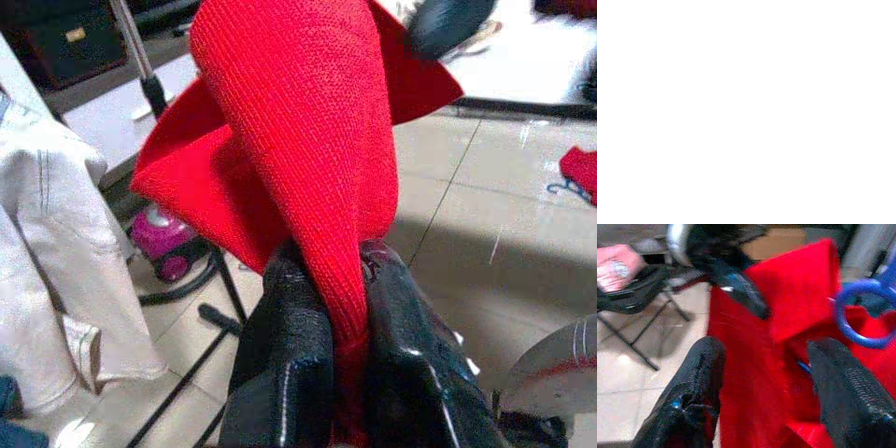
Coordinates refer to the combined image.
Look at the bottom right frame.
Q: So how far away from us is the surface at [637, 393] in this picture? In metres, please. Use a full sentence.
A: The depth of the surface at [637, 393] is 0.974 m.
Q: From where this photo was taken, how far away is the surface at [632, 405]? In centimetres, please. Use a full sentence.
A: The surface at [632, 405] lies at roughly 94.4 cm from the camera.
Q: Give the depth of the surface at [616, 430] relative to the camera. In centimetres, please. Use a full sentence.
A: The surface at [616, 430] lies at roughly 88.2 cm from the camera.
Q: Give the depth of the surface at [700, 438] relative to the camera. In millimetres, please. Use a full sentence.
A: The range from the camera to the surface at [700, 438] is 65 mm.
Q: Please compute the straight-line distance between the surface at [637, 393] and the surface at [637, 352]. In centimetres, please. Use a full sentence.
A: The estimated distance from the surface at [637, 352] to the surface at [637, 393] is 20.4 cm.
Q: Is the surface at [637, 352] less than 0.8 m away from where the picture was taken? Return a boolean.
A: False
